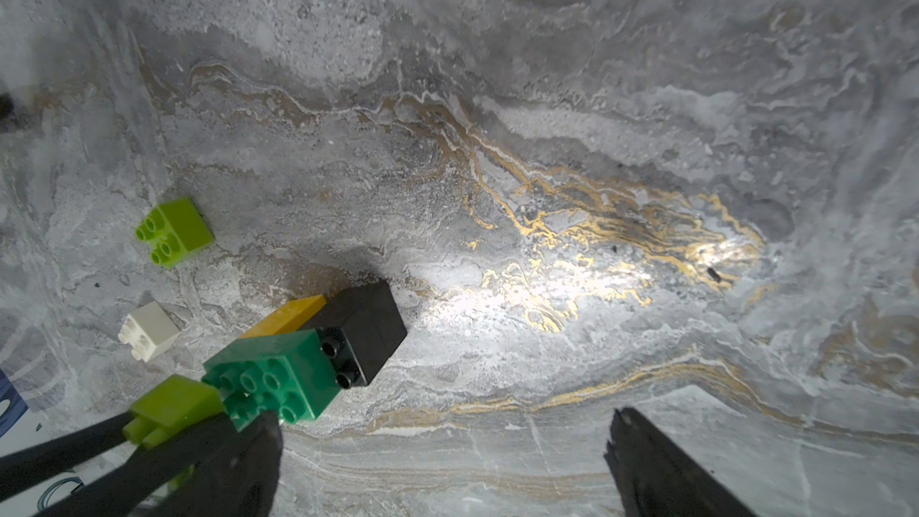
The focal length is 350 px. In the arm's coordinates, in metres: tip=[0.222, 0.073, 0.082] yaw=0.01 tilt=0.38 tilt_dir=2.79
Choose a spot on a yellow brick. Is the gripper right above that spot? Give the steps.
Yellow brick: at (282, 322)
Going straight down, the gripper lands at: (511, 292)
Gap right in the image ≈ -0.115 m
Gap up in the image ≈ -0.026 m
Image right, in the arm's axes = (cos(yaw), sin(yaw)) = (cos(0.01), sin(0.01)) = (1.000, 0.010)
Image up, in the arm's axes = (-sin(yaw), cos(yaw)) = (-0.010, 1.000)
Move = gap right × image right + gap up × image up = -0.115 × (1.000, 0.010) + (-0.026) × (-0.010, 1.000) = (-0.115, -0.027) m
Goal = tip + move = (0.222, 0.073) + (-0.115, -0.027) = (0.107, 0.046) m
Distance to move = √((-0.115)² + (-0.027)²) = 0.118 m
Lined up (within 0.02 m)? 0.118 ≥ 0.02, so no
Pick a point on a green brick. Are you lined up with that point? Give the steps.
Green brick: at (173, 230)
Going straight down, the gripper lands at: (511, 292)
Gap right in the image ≈ -0.203 m
Gap up in the image ≈ 0.008 m
Image right, in the arm's axes = (cos(yaw), sin(yaw)) = (cos(0.01), sin(0.01)) = (1.000, 0.010)
Image up, in the arm's axes = (-sin(yaw), cos(yaw)) = (-0.010, 1.000)
Move = gap right × image right + gap up × image up = -0.203 × (1.000, 0.010) + 0.008 × (-0.010, 1.000) = (-0.203, 0.006) m
Goal = tip + move = (0.222, 0.073) + (-0.203, 0.006) = (0.019, 0.079) m
Distance to move = √((-0.203)² + 0.006²) = 0.203 m
Lined up (within 0.02 m)? 0.203 ≥ 0.02, so no
